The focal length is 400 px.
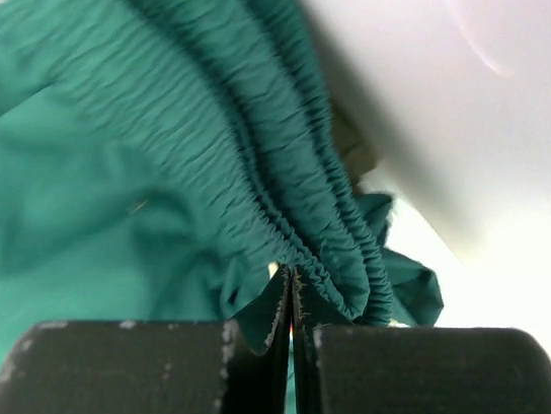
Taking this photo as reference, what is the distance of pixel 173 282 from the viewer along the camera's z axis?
0.669 feet

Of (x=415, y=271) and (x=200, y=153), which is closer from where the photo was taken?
(x=200, y=153)

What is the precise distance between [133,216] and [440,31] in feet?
0.631

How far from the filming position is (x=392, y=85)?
0.228 meters

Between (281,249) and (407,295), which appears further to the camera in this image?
(407,295)

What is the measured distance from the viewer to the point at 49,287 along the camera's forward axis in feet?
0.652

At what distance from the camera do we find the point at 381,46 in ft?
0.733

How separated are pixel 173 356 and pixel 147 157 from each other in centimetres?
16.5

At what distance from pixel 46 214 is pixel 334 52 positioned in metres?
0.178

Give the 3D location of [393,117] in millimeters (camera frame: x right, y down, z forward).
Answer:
(71, -54, 235)

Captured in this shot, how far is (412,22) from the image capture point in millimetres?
217

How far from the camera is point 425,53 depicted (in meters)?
0.218

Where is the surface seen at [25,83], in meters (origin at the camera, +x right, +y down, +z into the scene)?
(-0.114, -0.056, 0.185)

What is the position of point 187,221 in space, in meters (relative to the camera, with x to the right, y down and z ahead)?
(-0.044, 0.008, 0.204)

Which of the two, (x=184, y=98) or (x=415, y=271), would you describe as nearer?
(x=184, y=98)

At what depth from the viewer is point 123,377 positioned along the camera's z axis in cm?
3.2

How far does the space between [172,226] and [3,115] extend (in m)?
0.092

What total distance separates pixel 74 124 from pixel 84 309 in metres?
0.090

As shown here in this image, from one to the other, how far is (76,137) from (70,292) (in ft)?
0.250

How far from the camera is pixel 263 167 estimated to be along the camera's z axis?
0.204 metres

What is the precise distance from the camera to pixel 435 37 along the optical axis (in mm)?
216
